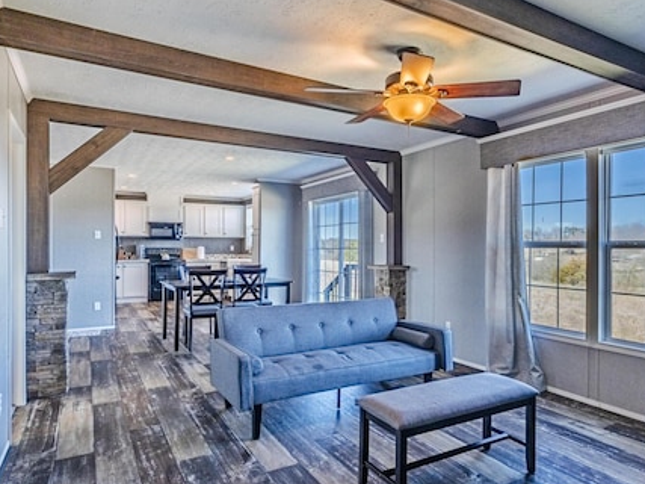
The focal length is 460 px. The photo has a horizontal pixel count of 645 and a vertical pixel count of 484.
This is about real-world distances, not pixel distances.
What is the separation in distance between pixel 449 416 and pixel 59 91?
3.81m

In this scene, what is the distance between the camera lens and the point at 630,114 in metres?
3.18

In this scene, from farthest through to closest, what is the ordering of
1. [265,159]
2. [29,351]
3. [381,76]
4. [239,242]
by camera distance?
[239,242], [265,159], [29,351], [381,76]

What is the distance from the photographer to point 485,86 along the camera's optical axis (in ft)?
8.82

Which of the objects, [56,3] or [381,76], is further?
[381,76]

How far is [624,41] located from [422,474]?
2806 millimetres

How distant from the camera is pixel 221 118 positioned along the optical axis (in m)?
4.53

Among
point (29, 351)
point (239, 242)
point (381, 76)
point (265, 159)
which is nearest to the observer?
point (381, 76)

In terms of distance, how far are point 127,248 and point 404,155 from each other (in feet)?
24.4

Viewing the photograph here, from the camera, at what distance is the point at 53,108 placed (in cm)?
410

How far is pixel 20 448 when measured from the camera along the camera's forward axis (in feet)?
9.82

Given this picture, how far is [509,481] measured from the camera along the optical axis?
8.05 ft

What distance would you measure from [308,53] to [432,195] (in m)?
2.79

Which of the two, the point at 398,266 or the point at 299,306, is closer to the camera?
the point at 299,306

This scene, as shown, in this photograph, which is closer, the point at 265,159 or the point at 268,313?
the point at 268,313

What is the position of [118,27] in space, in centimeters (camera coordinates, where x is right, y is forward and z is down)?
(-116, 272, -123)

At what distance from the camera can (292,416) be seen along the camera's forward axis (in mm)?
3485

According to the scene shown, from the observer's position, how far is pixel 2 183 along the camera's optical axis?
9.02 feet

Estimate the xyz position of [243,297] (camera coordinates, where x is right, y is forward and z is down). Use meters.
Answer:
(-0.97, 5.85, 0.69)

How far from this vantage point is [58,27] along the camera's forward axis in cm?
267

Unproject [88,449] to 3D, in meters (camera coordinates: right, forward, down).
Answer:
(-1.45, 2.97, 1.30)

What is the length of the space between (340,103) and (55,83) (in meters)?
2.23

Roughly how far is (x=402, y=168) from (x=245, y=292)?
8.23ft
